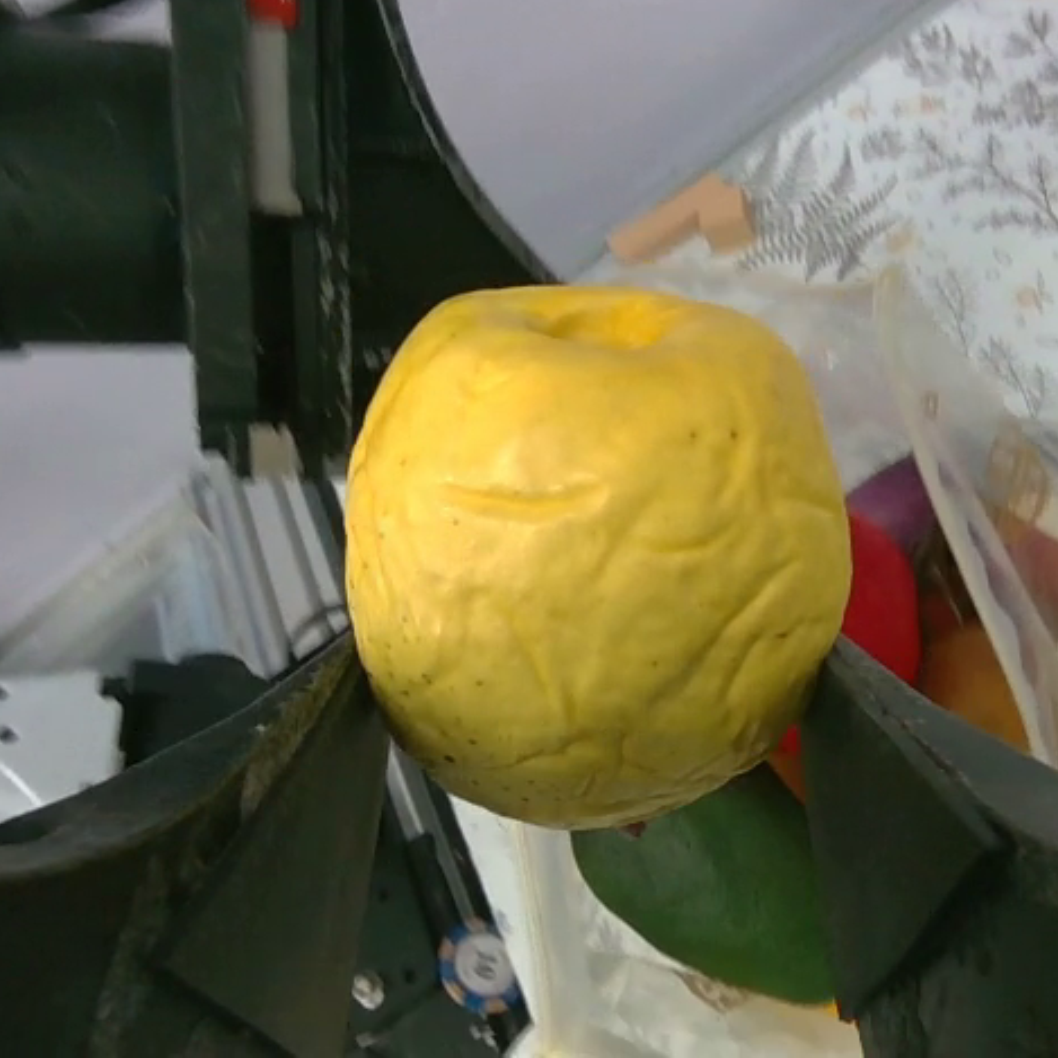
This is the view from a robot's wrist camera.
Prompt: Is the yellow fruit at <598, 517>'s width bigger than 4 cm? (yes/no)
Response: yes

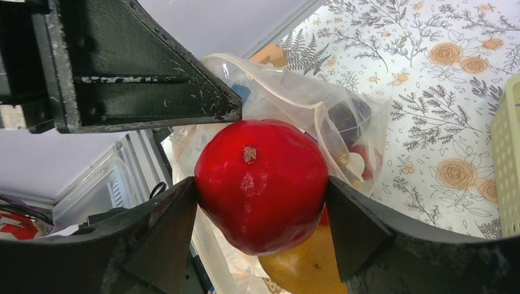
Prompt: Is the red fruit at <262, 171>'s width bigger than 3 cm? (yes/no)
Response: yes

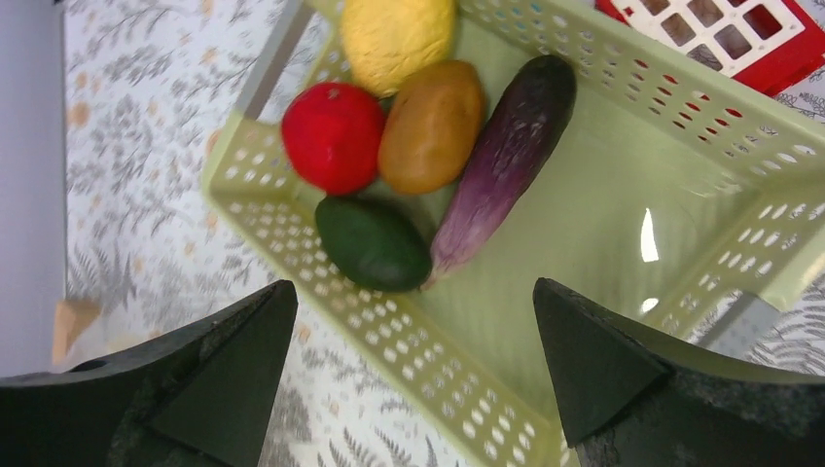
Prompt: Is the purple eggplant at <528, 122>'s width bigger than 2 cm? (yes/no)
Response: yes

